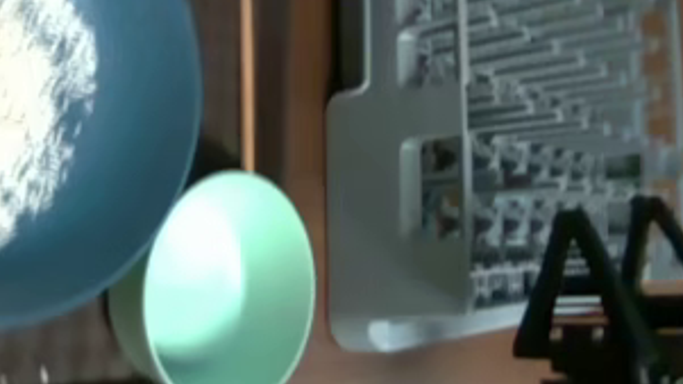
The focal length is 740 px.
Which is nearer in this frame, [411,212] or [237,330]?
[237,330]

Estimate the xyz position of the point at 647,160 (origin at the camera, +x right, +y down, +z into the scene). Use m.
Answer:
(0.330, -0.035, 0.852)

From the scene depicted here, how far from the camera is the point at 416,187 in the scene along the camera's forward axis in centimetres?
46.9

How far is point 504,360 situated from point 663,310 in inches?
10.66

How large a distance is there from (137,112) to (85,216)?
5.7 centimetres

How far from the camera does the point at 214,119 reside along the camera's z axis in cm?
41.5

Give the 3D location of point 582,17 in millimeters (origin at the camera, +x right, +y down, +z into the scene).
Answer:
(233, -172, 757)

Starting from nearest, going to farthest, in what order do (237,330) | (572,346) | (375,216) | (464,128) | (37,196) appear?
(37,196)
(572,346)
(237,330)
(464,128)
(375,216)

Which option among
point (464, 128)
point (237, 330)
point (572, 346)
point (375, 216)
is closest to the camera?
point (572, 346)

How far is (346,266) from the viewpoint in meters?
0.490

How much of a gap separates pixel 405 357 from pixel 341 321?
0.093m

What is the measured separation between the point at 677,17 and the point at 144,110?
724 millimetres

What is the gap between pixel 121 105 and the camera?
1.140 ft

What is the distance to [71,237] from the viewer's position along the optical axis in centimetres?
31.9

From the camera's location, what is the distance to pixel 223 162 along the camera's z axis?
16.54 inches

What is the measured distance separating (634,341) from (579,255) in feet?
0.202

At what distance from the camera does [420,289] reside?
46.1 centimetres

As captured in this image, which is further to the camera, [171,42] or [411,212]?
[411,212]

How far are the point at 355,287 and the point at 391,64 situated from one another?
0.145 metres

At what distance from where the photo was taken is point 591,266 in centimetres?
38.1

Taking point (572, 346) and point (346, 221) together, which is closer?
point (572, 346)

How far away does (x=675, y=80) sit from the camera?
0.867 meters

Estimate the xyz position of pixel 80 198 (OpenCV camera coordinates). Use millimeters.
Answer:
(-122, 3, 332)
